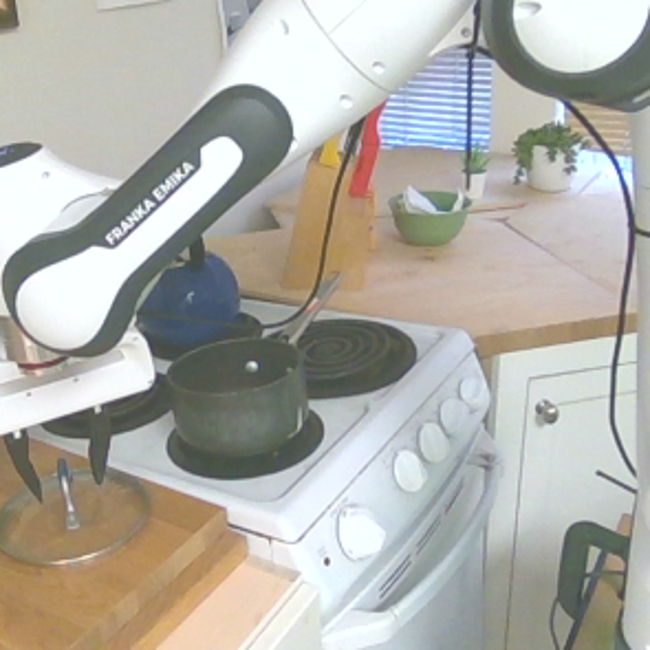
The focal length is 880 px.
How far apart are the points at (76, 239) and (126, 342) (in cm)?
21.9
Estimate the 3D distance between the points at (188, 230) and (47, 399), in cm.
28.9
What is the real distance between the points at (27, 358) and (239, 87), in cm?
32.2
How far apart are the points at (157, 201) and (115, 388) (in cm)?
29.3
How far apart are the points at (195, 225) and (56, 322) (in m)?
0.124
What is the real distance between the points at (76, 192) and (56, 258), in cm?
10.8
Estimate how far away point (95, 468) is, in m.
0.883
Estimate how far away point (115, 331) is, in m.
0.644
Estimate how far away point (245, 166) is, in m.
0.582
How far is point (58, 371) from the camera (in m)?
0.811
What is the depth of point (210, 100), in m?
0.583
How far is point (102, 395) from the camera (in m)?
0.839
